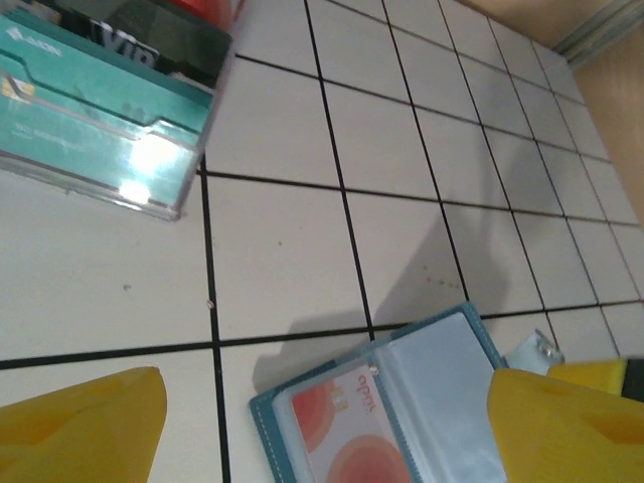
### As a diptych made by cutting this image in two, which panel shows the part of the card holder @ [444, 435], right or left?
right

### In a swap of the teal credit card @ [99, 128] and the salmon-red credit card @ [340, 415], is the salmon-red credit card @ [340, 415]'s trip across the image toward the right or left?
left

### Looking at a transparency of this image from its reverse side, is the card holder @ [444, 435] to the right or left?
left

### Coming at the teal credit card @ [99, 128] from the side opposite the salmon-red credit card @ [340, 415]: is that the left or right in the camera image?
left

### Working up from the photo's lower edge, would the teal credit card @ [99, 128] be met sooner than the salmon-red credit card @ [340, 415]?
no

